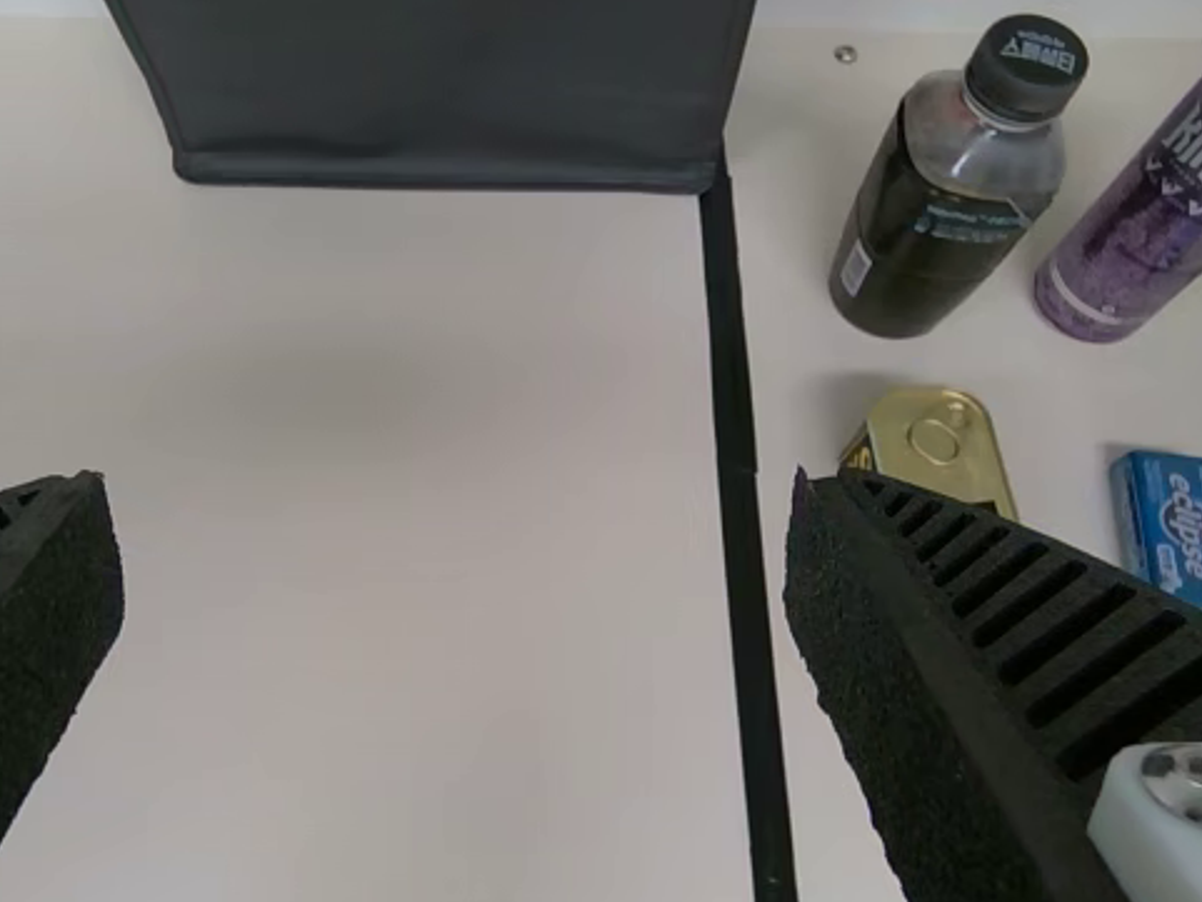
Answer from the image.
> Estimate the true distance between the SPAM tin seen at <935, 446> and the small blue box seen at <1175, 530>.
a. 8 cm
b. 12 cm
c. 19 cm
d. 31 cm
b
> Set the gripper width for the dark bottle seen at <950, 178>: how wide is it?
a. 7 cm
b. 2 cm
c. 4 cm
a
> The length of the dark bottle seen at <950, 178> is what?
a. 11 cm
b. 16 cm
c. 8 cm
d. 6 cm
b
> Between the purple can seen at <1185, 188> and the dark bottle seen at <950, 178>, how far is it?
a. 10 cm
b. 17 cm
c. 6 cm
a
